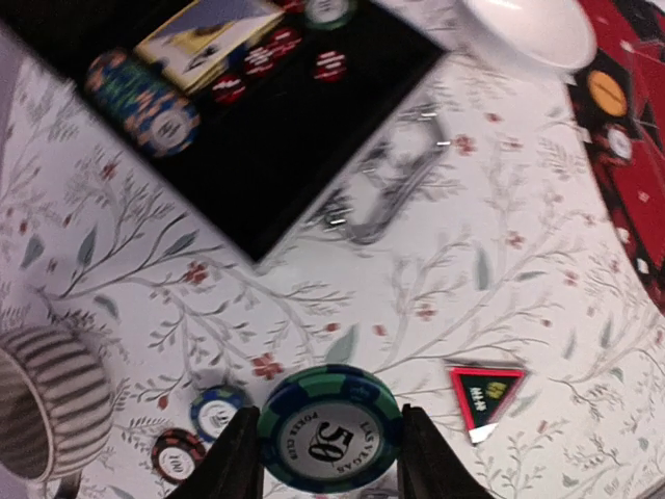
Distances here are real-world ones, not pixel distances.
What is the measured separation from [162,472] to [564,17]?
1.533ft

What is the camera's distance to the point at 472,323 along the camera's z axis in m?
0.226

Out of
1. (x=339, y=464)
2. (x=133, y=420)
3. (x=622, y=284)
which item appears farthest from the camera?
(x=622, y=284)

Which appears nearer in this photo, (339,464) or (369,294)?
(339,464)

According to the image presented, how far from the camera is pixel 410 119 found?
224 millimetres

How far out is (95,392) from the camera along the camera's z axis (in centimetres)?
17.1

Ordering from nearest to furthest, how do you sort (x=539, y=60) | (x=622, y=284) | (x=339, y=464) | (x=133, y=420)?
1. (x=339, y=464)
2. (x=539, y=60)
3. (x=133, y=420)
4. (x=622, y=284)

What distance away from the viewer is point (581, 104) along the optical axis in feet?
0.828

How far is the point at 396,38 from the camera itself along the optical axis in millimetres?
223

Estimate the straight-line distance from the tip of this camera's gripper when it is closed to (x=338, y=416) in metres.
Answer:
0.016

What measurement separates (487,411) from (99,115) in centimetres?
33.8

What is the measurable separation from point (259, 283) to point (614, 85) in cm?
38.9

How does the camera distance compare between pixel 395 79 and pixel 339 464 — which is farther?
pixel 395 79

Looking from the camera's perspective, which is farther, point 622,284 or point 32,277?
point 622,284

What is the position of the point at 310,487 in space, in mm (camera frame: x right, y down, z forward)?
(-5, 68, 83)

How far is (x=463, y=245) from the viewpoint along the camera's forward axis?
0.232 meters

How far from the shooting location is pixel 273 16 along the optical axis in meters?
0.220

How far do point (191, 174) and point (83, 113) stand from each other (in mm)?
130

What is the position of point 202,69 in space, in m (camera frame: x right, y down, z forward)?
(-0.085, -0.117, 0.207)

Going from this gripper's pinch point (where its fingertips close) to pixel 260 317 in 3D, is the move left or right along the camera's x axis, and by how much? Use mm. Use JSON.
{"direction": "left", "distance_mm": 44}

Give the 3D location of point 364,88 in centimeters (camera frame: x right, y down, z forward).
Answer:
(2.4, -10.8, 22.9)

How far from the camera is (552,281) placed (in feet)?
0.764

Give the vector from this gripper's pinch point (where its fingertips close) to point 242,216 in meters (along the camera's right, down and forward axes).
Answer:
(-0.050, -0.068, 0.106)

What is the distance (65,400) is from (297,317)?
15.2 cm

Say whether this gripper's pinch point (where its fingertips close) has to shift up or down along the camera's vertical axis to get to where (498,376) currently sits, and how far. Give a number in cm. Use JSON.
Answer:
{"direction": "down", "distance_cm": 4.1}

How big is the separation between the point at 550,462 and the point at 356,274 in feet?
0.756

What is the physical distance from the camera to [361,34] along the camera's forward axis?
9.04 inches
